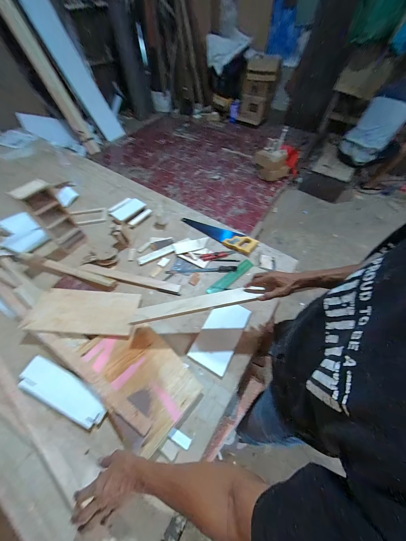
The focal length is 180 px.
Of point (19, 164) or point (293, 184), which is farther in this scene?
point (293, 184)

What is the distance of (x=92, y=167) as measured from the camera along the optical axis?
4.075ft

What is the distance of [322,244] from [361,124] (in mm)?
1126

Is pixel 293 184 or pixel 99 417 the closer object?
pixel 99 417

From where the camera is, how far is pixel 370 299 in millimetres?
242

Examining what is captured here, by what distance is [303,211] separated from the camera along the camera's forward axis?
198.3cm

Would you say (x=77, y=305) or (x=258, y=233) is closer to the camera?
(x=77, y=305)

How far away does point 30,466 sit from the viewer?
1.561 ft

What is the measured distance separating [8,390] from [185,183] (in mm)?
2141

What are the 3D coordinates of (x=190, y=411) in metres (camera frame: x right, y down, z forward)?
(-0.036, 0.405, 0.527)

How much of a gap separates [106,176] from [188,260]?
2.900 feet

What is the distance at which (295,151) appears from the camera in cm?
210.6

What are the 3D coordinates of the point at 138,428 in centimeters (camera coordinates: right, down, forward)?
(-17.1, 42.0, 48.7)

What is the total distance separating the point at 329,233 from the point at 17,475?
2.375 m

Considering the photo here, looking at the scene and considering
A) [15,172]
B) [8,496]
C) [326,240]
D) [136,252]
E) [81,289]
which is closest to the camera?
[8,496]

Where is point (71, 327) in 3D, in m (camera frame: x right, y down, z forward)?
(-0.441, 0.192, 0.616)

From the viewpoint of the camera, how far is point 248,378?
666mm

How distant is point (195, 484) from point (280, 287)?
446mm

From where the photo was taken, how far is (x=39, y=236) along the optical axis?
840 millimetres

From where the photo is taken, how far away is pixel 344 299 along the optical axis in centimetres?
29.2

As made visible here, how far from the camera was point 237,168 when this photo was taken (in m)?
2.268

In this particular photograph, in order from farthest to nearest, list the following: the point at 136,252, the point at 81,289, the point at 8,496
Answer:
the point at 136,252
the point at 81,289
the point at 8,496

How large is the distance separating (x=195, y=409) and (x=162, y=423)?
0.314ft
